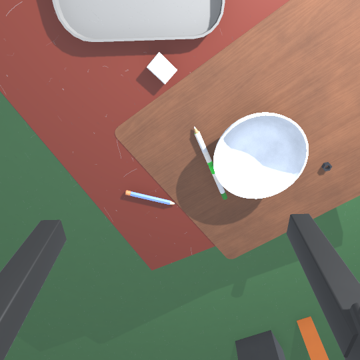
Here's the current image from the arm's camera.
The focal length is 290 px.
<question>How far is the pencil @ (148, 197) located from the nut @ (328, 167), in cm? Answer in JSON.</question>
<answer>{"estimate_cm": 29.8}</answer>
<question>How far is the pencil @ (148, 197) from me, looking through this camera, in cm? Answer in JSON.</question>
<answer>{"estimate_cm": 48.0}</answer>
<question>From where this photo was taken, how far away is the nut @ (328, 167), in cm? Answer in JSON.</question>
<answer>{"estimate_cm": 45.4}</answer>
